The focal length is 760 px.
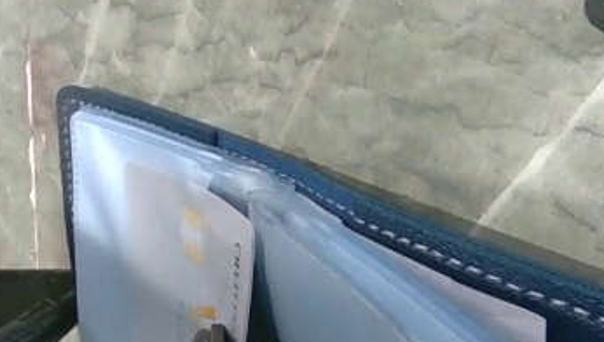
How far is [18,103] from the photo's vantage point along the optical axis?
0.737ft

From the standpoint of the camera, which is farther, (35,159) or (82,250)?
(35,159)

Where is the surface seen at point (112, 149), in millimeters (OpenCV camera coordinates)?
(-42, -5, 167)

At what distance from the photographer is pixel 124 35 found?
0.566ft

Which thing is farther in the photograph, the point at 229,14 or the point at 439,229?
the point at 229,14

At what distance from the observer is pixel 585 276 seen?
3.89 inches

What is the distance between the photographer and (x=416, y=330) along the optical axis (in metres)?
0.111

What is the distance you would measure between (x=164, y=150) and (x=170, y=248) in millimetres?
21

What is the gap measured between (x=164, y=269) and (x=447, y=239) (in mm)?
74

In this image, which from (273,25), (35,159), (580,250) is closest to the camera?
(580,250)

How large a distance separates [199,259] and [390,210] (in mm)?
48

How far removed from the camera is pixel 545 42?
0.098 meters

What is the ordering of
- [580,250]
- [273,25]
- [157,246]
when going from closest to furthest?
[580,250] < [273,25] < [157,246]

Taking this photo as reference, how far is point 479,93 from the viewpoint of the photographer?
0.106m

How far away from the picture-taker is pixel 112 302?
0.183 meters

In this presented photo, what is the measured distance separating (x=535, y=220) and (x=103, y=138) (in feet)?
0.330

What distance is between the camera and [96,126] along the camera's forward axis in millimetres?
170

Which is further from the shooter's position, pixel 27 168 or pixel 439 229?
pixel 27 168

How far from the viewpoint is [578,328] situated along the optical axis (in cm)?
9.6

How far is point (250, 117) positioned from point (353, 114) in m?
0.027

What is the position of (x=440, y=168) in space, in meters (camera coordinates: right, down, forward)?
(0.020, 0.000, 0.113)

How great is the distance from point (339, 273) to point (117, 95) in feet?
0.275

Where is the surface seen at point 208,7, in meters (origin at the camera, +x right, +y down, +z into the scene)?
(-0.018, -0.031, 0.148)
